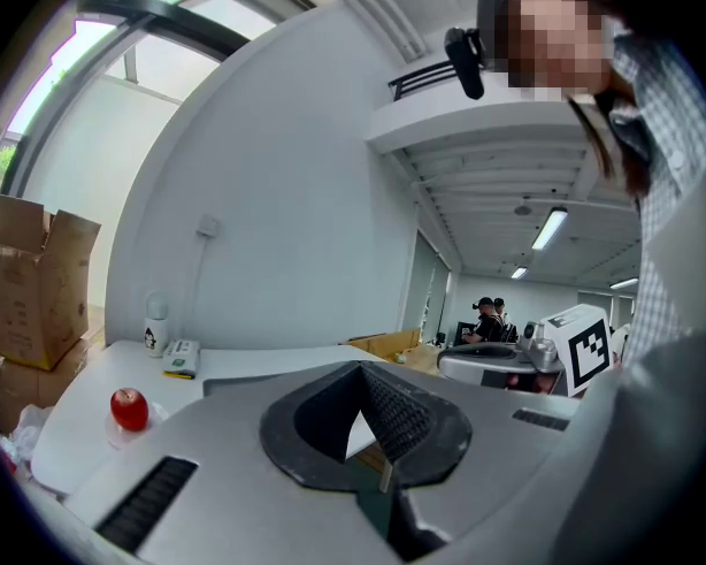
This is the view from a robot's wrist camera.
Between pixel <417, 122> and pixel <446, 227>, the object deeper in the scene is pixel <446, 227>.
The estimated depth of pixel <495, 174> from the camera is 1.33 m.
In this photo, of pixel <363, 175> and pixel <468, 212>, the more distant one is pixel <468, 212>.
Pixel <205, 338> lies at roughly 0.61 m from the camera.
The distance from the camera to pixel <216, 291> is 0.64 m.
